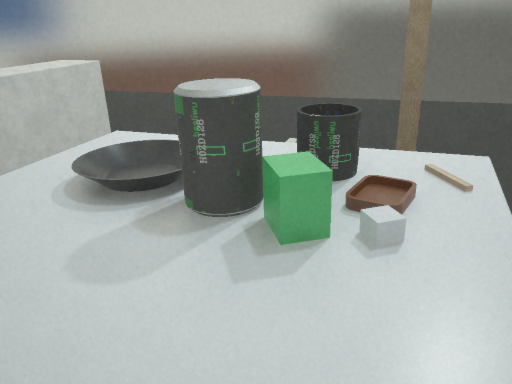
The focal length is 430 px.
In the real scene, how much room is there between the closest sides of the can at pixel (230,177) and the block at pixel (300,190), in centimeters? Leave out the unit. 1.4
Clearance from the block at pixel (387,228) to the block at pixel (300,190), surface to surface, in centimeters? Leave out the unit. 2.6
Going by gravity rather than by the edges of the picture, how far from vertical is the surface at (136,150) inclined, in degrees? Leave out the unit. 52
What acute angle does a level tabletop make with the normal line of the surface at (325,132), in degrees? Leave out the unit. 0
